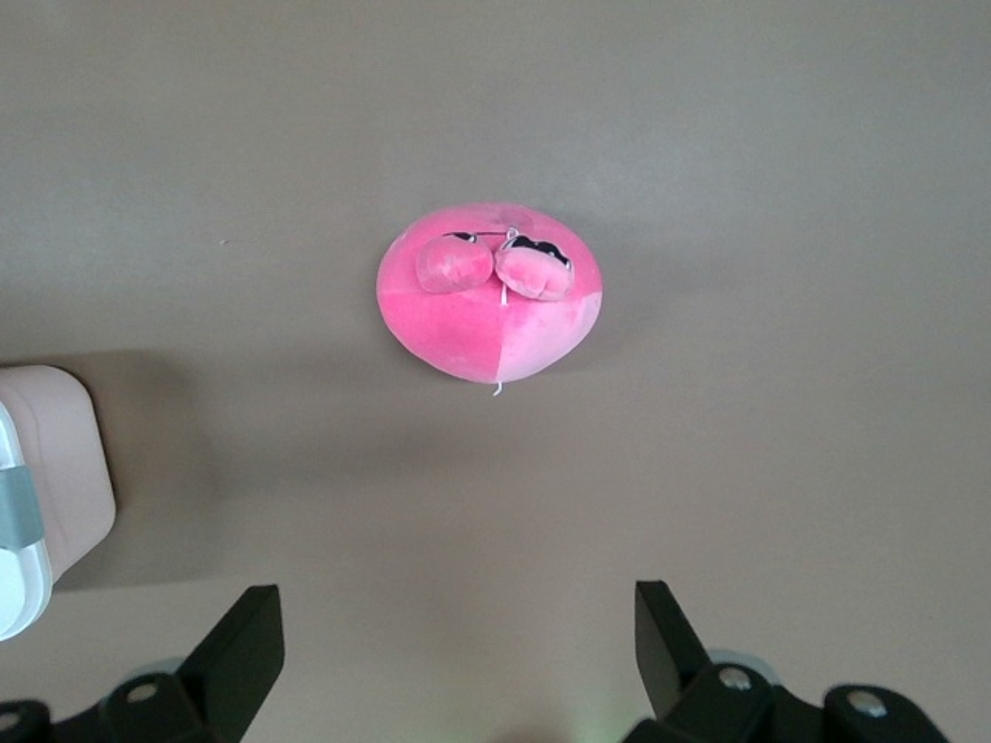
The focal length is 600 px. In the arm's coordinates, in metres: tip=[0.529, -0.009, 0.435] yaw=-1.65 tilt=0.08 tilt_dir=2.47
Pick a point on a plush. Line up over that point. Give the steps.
Plush: at (490, 290)
Where the gripper would land: (499, 375)
Error right in the image ≈ -0.005 m
Error up in the image ≈ 0.069 m
Image right, in the arm's axes = (cos(yaw), sin(yaw)) = (cos(-1.65), sin(-1.65)) = (-0.079, -0.997)
Image up, in the arm's axes = (-sin(yaw), cos(yaw)) = (0.997, -0.079)
Move = error right × image right + error up × image up = -0.005 × (-0.079, -0.997) + 0.069 × (0.997, -0.079) = (0.069, 0.000) m
Target = tip + move = (0.529, -0.009) + (0.069, 0.000) = (0.598, -0.009) m
Distance to move = √(0.069² + 0.000²) = 0.069 m
Lined up to begin with (within 0.02 m)? 0.069 ≥ 0.02, so no
